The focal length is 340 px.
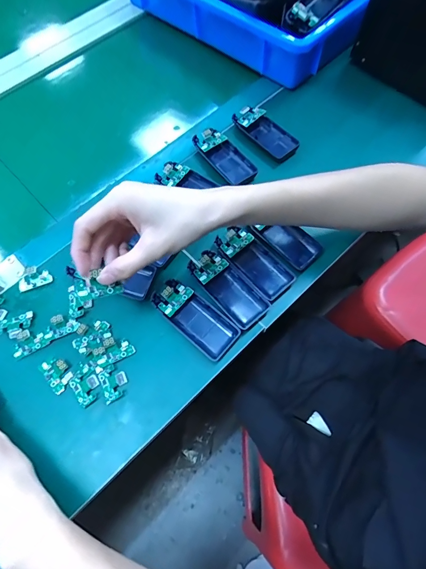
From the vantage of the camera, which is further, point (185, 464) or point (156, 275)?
point (185, 464)

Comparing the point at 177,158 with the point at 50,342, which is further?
the point at 177,158

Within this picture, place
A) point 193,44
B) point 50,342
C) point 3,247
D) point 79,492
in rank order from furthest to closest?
point 193,44 > point 3,247 > point 50,342 > point 79,492

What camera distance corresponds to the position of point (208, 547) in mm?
921

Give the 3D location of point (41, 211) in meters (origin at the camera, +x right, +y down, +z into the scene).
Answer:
(-0.239, -0.102, 0.467)

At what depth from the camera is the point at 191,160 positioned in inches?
18.71

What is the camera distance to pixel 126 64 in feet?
2.063

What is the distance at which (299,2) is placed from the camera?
0.450 m

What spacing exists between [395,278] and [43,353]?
65.4 cm

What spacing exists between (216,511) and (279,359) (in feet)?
2.317

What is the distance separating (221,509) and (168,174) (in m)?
0.938

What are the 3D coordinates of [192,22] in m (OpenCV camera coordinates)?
(-0.034, -0.438, 0.561)

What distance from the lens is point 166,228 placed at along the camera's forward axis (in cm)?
28.3

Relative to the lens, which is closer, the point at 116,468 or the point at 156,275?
the point at 116,468

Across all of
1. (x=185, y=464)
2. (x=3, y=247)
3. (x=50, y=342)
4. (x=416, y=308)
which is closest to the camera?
(x=50, y=342)

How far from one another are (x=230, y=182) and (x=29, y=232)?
11.00 inches

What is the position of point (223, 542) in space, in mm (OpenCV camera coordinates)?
(27, 702, 913)

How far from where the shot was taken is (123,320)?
38.4 centimetres

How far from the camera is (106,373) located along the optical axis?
360 mm

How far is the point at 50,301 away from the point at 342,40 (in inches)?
23.64

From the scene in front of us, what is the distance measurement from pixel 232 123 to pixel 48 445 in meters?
0.466

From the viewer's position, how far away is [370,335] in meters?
0.680

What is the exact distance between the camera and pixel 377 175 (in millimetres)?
327
